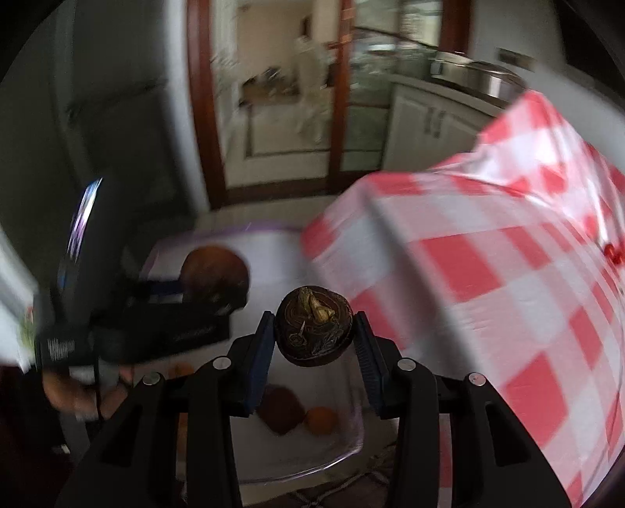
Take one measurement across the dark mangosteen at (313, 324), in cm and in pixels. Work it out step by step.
True size ≈ 3.9 cm
Edge pixels: (313, 285), (313, 367)
Size in the image = 367 − 285 = 82 px
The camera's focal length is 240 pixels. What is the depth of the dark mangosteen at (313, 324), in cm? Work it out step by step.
Depth = focal length × true size ÷ size in the image = 240 × 3.9 ÷ 82 = 11.4 cm
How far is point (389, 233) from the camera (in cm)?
17.6
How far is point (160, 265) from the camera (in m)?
0.324
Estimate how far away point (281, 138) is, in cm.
221.0
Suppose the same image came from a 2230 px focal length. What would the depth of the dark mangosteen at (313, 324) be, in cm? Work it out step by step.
Depth = focal length × true size ÷ size in the image = 2230 × 3.9 ÷ 82 = 106.1 cm
